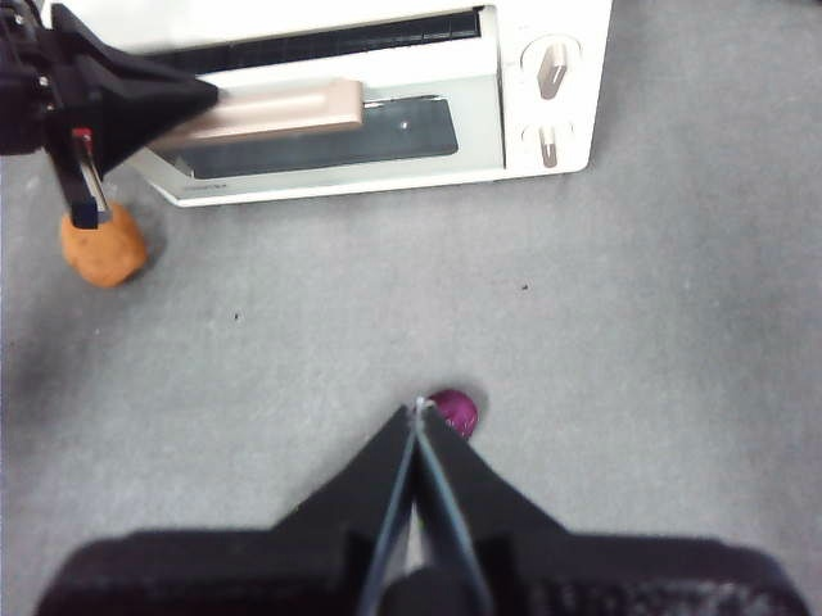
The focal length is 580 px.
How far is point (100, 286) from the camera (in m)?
0.533
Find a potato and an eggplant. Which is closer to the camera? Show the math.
Potato: pixel (102, 247), depth: about 49.5 cm
Eggplant: pixel (455, 410), depth: about 39.9 cm
Compare the depths: 39.9 < 49.5
Closer to the camera: eggplant
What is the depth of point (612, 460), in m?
0.409
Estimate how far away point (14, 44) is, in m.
0.295
